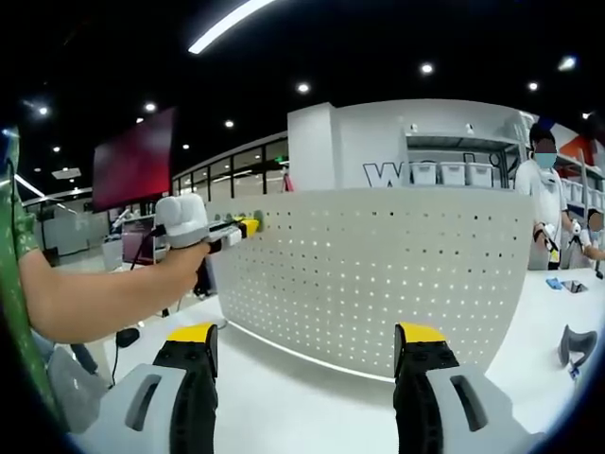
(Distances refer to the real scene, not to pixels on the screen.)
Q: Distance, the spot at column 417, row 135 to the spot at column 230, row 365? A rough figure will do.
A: ~89 in
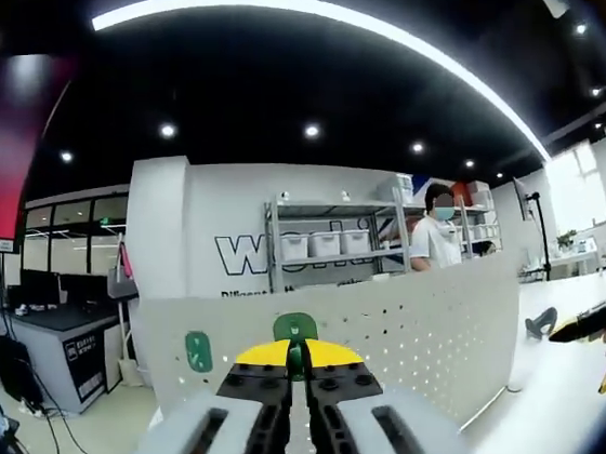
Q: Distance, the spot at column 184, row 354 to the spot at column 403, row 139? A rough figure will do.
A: ~141 in
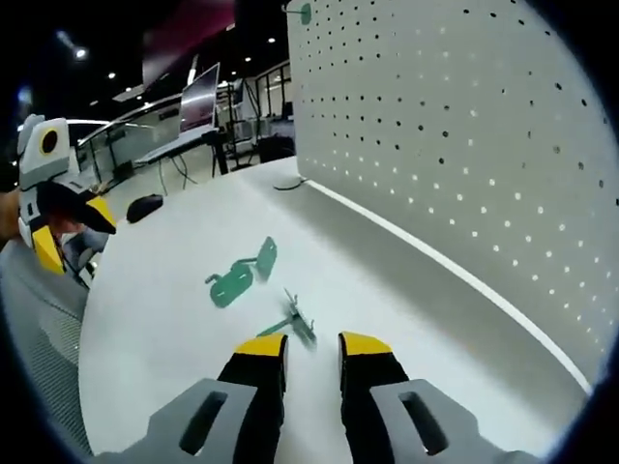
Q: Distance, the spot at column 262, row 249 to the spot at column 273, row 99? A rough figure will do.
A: ~233 in
